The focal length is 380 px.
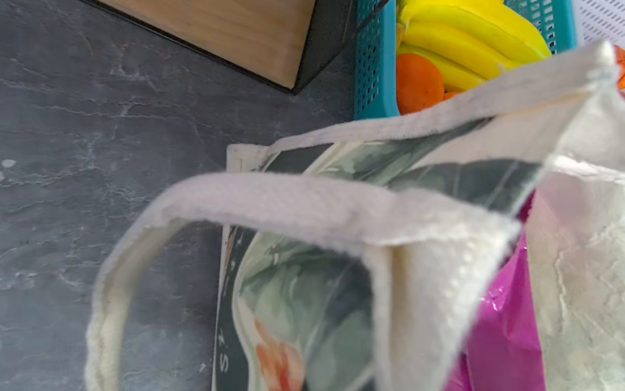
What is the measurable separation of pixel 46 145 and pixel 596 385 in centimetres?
36.4

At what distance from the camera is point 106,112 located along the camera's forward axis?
297mm

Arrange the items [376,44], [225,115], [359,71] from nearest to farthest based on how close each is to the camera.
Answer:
[376,44]
[225,115]
[359,71]

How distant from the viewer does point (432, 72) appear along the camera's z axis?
1.168 ft

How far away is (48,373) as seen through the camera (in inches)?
10.39

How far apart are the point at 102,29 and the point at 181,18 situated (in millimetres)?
61

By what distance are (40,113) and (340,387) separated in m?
0.302

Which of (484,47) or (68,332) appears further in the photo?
(484,47)

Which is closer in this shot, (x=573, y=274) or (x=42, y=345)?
(x=573, y=274)

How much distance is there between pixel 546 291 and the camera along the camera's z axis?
20.0 centimetres

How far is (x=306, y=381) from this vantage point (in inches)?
2.92

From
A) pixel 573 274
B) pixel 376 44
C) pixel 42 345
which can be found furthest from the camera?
pixel 376 44

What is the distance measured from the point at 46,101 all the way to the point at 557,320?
354 mm

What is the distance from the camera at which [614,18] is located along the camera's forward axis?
20.75 inches

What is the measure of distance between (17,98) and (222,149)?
14.5 centimetres

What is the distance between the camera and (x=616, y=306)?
17.9 cm

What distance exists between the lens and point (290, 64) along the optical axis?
1.183ft

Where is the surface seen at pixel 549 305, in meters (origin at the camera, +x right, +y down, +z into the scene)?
(0.125, 0.054, 0.200)

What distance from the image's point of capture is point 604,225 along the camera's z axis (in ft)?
0.565

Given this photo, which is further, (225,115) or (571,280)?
(225,115)

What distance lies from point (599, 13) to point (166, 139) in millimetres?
609

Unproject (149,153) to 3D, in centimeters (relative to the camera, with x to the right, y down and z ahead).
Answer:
(-12.8, -3.2, 30.7)

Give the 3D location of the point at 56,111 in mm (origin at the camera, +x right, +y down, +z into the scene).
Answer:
(-186, -58, 283)
